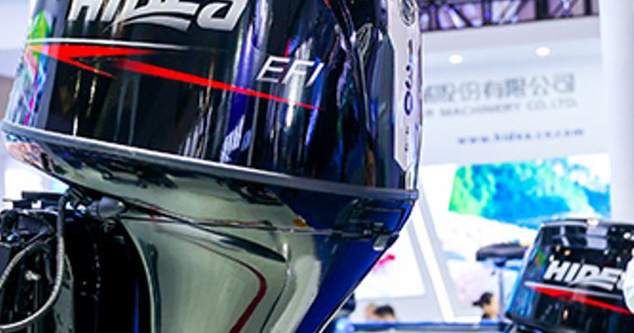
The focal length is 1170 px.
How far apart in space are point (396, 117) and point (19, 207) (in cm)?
51

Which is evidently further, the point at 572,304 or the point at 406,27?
the point at 572,304

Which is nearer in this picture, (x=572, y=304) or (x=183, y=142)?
(x=183, y=142)

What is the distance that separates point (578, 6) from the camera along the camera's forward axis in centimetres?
1619

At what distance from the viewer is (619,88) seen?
15.3ft

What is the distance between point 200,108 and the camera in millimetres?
1317

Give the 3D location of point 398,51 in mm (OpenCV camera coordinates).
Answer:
(100, -141, 1441)

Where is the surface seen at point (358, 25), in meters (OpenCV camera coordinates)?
(0.05, -0.17, 1.39)

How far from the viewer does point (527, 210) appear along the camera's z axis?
1166cm

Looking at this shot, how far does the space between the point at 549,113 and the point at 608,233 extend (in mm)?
8765

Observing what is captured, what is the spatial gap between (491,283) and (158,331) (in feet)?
37.0

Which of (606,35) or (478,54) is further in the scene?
(478,54)

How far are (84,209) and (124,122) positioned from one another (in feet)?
0.54

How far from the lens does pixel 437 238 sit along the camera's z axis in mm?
12074

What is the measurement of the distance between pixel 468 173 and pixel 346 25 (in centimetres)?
1068

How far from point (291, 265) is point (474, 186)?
35.1ft

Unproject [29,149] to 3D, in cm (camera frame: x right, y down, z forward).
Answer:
(-34, -2, 143)

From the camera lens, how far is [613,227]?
2734 millimetres

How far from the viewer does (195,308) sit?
1.39m

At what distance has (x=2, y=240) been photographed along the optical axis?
4.63ft

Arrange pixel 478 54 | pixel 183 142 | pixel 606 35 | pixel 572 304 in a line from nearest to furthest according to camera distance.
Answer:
pixel 183 142 < pixel 572 304 < pixel 606 35 < pixel 478 54

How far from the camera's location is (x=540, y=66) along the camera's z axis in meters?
11.4

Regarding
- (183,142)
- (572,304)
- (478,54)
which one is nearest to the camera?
(183,142)
